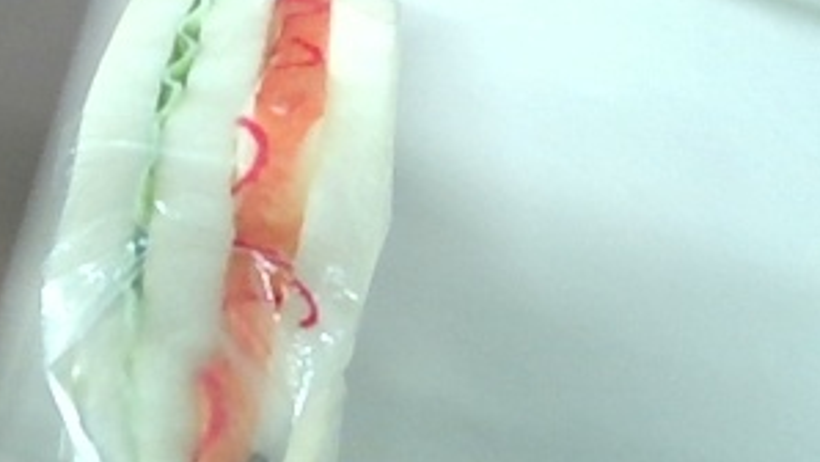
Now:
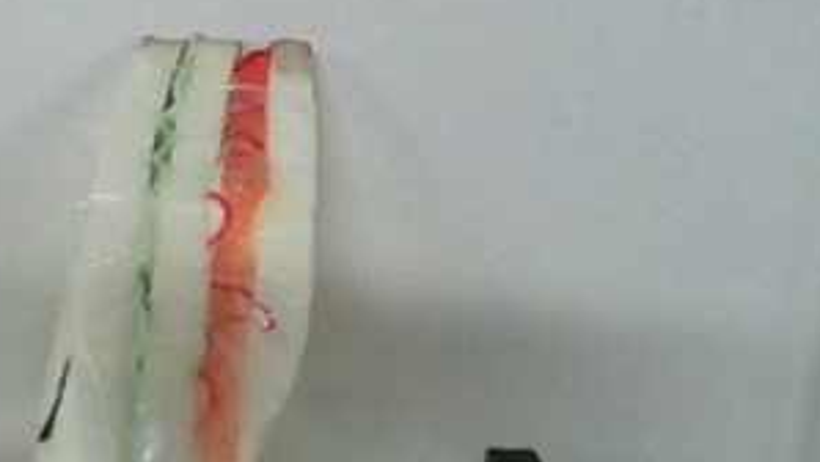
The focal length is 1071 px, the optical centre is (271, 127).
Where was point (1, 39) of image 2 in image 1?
[551, 183]
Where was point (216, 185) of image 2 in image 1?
moved
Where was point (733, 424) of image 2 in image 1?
out of view
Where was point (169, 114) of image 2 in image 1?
moved
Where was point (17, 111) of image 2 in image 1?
[553, 256]
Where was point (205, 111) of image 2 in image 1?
moved
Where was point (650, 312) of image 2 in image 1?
out of view
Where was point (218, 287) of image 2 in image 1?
moved
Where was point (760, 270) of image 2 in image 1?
out of view
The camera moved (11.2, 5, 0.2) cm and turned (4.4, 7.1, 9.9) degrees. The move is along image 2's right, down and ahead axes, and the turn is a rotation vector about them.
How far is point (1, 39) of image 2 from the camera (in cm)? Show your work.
In image 1: (551, 183)
Lens distortion: small
Corrected for the turn = (551, 183) rotated by (-4.4, -7.1, -9.9) degrees = (427, 226)
Shift in x = 427 - 1 = 426 px
Pixels from centre = 427 - 271 = 156 px
Depth = (focal length * move right - pixels from centre * move ahead) / shift = (1071 * 11.2 - 156 * 0.2) / 426 = (11995.2 - 31.2) / 426 = 11964 / 426 = 28.1 cm
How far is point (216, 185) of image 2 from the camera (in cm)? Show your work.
In image 1: it moved, so can't triangulate
Depth ≈ 21.5 cm
